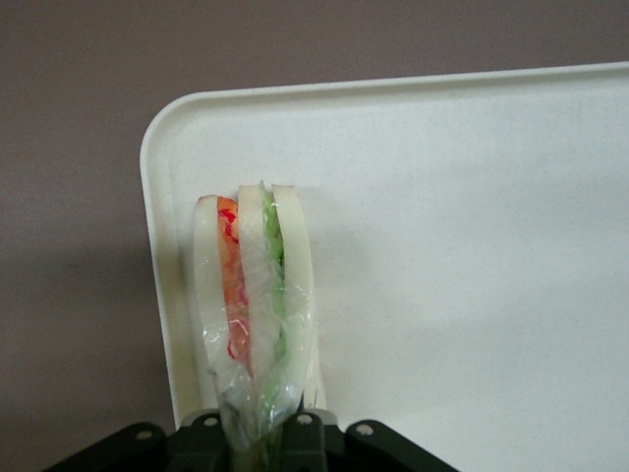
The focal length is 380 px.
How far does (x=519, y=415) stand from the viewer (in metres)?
0.222

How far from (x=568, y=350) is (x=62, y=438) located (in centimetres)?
29.1

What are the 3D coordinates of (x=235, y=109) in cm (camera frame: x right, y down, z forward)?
(-4.2, -6.8, 19.7)

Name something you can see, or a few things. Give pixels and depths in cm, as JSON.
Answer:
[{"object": "sandwich", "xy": [257, 306], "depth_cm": 13.8}]

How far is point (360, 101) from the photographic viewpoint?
202 mm

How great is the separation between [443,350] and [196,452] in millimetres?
160

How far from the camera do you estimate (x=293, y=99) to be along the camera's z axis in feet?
0.651

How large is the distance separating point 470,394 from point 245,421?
15.4 cm

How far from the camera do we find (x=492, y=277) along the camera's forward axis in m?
0.214

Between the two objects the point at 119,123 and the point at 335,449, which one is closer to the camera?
the point at 335,449

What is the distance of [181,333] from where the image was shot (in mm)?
203

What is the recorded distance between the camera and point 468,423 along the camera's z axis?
0.721 ft

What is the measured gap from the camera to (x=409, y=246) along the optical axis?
210mm

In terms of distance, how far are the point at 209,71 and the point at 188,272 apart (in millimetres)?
106

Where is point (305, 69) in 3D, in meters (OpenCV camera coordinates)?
(-0.006, -0.090, 0.200)

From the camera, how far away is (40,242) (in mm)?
200

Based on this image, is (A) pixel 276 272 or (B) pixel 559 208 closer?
(A) pixel 276 272

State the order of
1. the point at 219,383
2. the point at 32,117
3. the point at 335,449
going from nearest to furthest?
the point at 335,449 → the point at 219,383 → the point at 32,117
